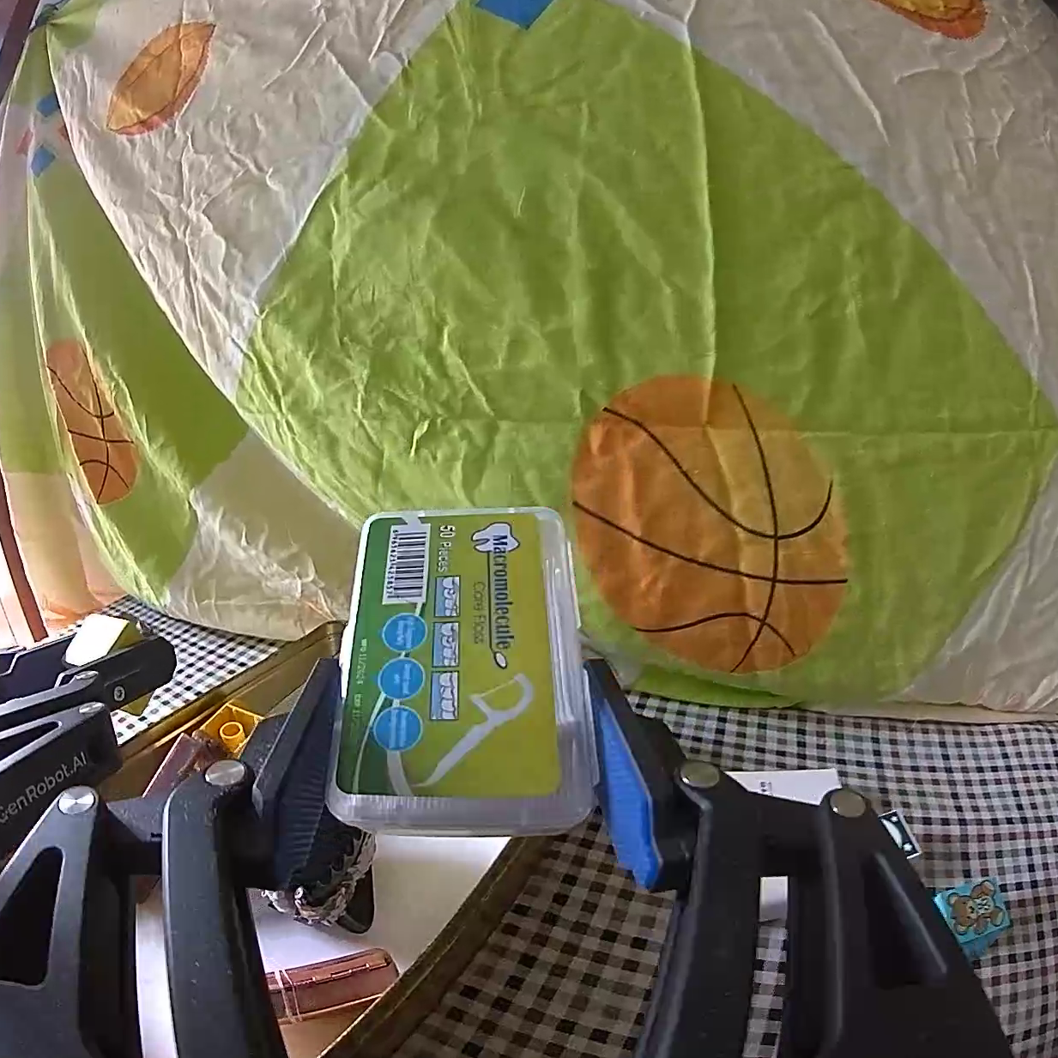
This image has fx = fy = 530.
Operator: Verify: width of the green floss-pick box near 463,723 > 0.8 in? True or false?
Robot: true
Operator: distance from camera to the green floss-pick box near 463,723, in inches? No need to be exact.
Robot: 4
